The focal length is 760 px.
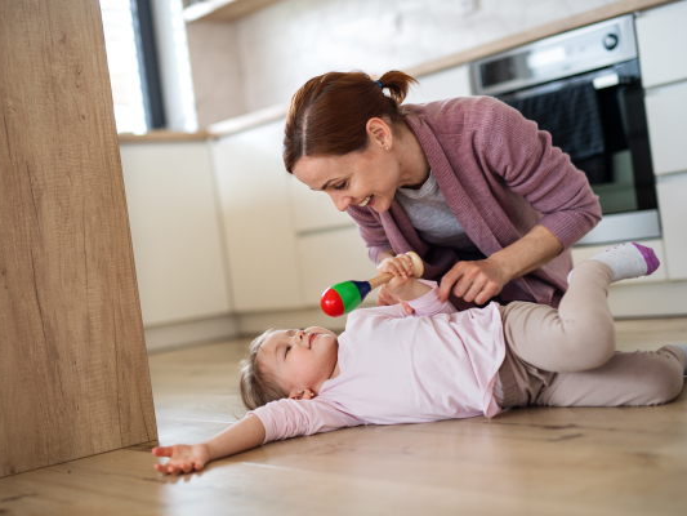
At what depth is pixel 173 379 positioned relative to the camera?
7.34 feet

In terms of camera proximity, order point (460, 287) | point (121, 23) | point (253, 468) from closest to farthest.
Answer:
point (253, 468) < point (460, 287) < point (121, 23)

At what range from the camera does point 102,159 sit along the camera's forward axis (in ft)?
4.33

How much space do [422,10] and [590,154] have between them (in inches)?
50.4

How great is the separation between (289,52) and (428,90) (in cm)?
140

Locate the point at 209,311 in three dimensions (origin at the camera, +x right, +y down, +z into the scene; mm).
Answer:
(-580, 232, 3267)

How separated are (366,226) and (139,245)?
1600 millimetres

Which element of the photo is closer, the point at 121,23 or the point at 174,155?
the point at 174,155

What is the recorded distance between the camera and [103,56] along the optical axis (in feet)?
4.40

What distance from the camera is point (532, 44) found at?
2260 millimetres

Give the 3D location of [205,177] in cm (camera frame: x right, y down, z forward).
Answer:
(-60, -35, 328)

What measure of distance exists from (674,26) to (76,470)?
5.86ft

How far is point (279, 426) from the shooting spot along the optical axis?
1.24 metres

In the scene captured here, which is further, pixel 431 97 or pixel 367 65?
pixel 367 65

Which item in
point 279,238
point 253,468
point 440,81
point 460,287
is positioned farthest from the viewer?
point 279,238

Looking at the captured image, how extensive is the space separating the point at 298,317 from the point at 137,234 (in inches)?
29.1

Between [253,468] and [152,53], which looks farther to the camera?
[152,53]

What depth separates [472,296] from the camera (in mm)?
1313

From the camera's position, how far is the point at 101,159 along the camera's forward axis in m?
1.32

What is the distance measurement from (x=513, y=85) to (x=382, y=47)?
3.71ft

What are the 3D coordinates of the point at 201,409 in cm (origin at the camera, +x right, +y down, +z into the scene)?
(-31, 33, 166)

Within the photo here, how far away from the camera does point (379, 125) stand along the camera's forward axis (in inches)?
54.1

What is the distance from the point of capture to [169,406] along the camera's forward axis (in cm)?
176
